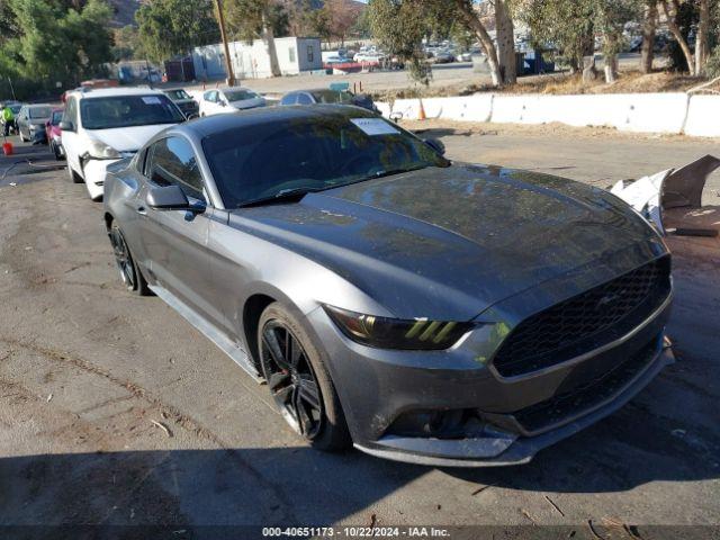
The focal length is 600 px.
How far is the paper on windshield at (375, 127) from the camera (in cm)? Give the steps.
Opposite edges: (351, 120), (400, 131)
True span ~ 37.5 cm
Span in pixels = sqrt((400 - 351)**2 + (131 - 120)**2) = 50 px
Distance = focal length * true span / span in pixels = 600 * 37.5 / 50 = 450.0 cm
